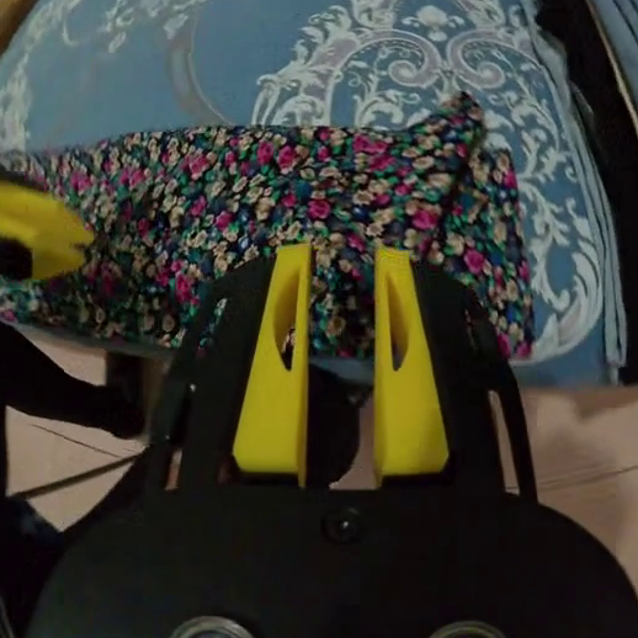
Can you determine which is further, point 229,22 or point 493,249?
point 229,22

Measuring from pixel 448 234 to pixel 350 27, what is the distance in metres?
0.392

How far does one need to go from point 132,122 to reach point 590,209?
720 millimetres

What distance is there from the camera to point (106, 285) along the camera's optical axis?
17.36 inches

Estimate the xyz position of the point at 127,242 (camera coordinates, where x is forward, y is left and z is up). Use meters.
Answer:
(0.423, 0.261, 0.095)

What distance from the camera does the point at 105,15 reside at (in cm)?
59.5

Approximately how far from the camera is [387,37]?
40.7 centimetres

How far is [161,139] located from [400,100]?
0.357 metres

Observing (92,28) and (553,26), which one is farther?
(92,28)

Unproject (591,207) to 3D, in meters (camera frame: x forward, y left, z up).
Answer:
(0.321, -0.330, 0.123)

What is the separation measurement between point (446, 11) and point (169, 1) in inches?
24.87

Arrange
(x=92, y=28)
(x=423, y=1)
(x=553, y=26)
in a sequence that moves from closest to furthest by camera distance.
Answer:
(x=553, y=26)
(x=423, y=1)
(x=92, y=28)

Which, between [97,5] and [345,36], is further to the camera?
[97,5]

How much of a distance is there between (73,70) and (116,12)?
203 millimetres

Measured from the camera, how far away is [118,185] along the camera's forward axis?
0.457 meters

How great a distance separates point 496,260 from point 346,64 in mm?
356

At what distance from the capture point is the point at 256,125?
1.408 feet

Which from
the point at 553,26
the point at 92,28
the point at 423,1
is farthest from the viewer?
the point at 92,28

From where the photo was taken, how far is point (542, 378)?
13.18 inches

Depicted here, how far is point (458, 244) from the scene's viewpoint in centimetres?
33.9

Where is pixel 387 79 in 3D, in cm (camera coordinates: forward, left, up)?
(39.9, -9.2, 33.0)

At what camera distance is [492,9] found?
1.224 ft

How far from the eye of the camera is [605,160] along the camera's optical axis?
0.268m
